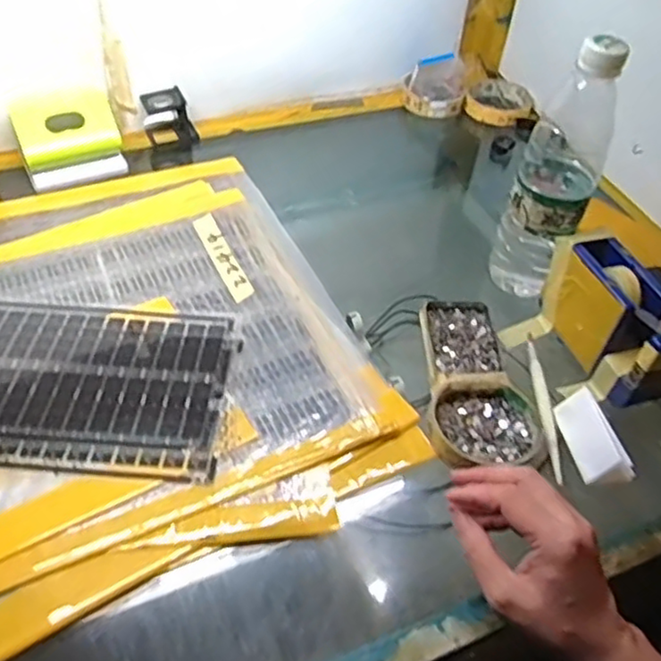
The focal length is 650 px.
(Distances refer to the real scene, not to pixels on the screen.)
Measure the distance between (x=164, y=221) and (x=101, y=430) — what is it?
258 mm

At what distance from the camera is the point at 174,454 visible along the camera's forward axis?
47.0cm

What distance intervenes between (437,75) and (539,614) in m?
0.720

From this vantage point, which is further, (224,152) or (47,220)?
(224,152)

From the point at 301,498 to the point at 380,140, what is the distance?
692 mm

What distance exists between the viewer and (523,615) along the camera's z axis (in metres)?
0.385

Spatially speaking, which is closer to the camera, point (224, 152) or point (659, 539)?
point (659, 539)

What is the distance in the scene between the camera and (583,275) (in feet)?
1.754

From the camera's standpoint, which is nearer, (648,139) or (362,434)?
(362,434)

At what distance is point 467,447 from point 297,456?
12.9 centimetres

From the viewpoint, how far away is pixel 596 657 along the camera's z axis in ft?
1.254

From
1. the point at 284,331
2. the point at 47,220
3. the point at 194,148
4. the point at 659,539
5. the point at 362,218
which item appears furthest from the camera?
the point at 362,218

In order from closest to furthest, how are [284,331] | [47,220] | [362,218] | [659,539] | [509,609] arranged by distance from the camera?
[509,609] < [659,539] < [284,331] < [47,220] < [362,218]

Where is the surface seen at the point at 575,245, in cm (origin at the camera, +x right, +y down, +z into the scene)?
(20.6, -7.2, 55.1)

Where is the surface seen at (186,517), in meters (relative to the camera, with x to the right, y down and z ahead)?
(-0.098, 0.127, 0.444)

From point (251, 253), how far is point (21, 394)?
24.2 centimetres

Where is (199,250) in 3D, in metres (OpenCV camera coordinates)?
(-0.127, -0.077, 0.634)

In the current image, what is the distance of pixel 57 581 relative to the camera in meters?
0.410

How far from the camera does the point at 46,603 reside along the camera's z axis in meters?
0.401

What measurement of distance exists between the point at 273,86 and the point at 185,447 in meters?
0.816

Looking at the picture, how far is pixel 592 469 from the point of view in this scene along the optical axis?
479 millimetres

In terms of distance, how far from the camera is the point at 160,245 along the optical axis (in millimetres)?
635

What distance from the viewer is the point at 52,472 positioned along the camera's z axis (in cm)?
45.8
